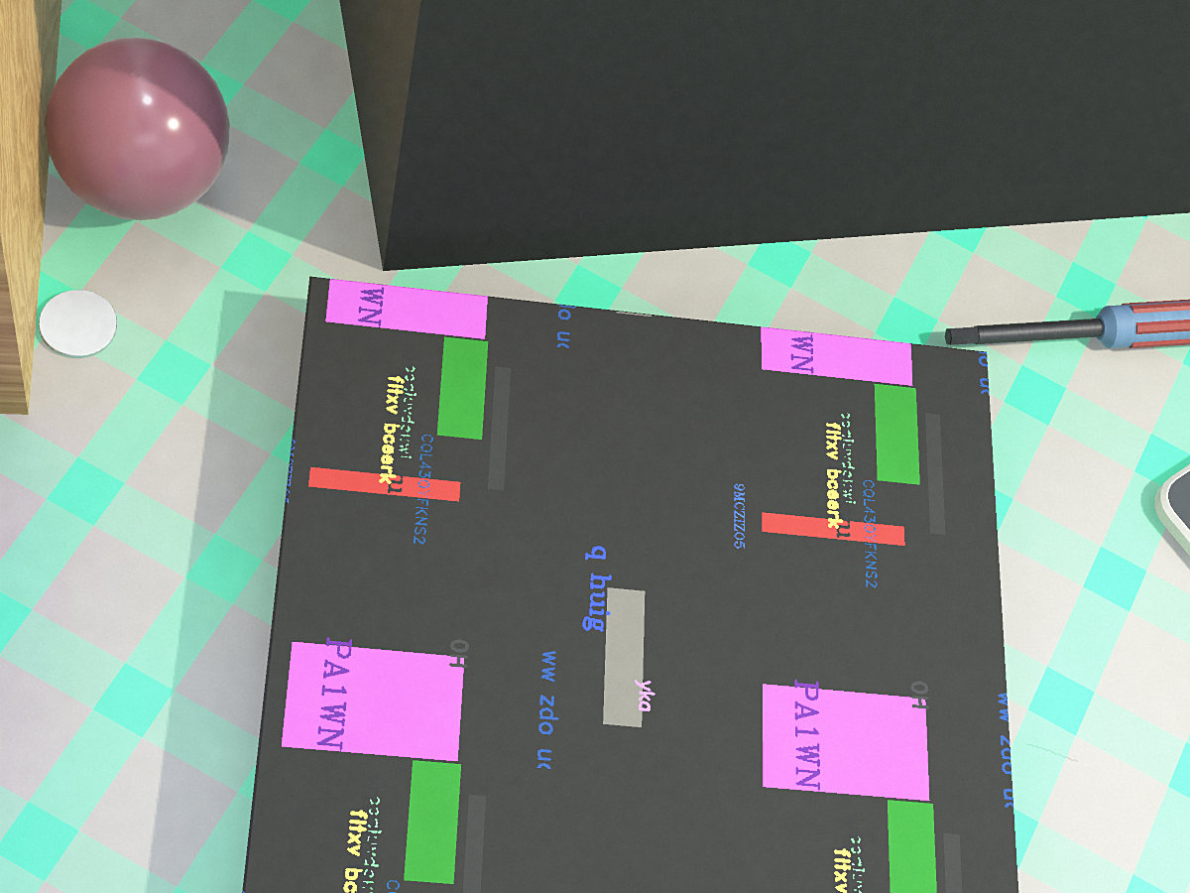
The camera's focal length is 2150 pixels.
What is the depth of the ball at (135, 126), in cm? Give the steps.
True span ≈ 5.5 cm
Edge pixels: (54, 86), (220, 169)
Span in pixels = √((220 − 54)² + (169 − 86)²) = 186 px
Distance from the camera = focal length × true span / span in pixels = 2150 × 5.5 / 186 = 63.6 cm
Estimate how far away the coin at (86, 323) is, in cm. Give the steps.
True span ≈ 2.4 cm
Edge pixels: (39, 323), (116, 323)
Span in pixels = 116 − 39 = 77 px
Distance from the camera = focal length × true span / span in pixels = 2150 × 2.4 / 77 = 67.0 cm
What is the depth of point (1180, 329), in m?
0.72
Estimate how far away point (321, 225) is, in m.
0.70
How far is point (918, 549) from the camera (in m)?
0.66
